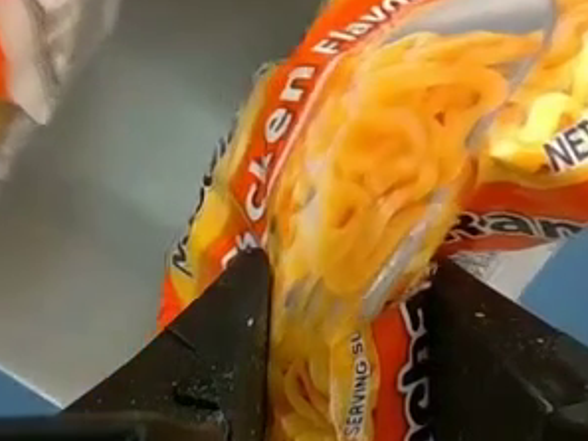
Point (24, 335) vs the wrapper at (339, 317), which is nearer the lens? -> The wrapper at (339, 317)
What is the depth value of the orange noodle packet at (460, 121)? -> Around 3.5 in
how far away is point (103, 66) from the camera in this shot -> Around 9.1 in
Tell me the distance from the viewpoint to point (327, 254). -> Around 3.5 in
